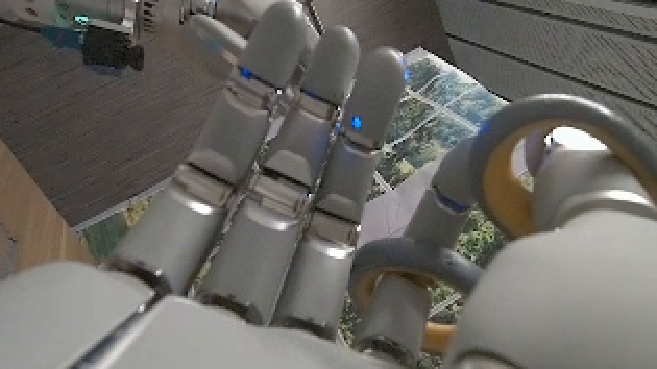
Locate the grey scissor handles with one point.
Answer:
(570, 159)

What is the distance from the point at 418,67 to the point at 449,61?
1.20 meters

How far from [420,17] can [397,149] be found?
1.44 m

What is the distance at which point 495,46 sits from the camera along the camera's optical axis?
6.475ft

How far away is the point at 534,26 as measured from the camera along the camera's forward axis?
1.73m

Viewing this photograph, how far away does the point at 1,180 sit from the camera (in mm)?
707

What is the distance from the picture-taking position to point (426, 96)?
1.04m

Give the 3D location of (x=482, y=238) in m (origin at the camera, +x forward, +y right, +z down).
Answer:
(0.674, 0.234, 0.076)

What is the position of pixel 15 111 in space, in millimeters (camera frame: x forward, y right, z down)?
(1734, -1069, -227)

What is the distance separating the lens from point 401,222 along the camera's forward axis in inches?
30.37

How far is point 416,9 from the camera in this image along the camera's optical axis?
217.4 centimetres

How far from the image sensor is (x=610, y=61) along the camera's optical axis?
4.860ft

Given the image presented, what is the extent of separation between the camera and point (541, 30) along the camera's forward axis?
1711 millimetres
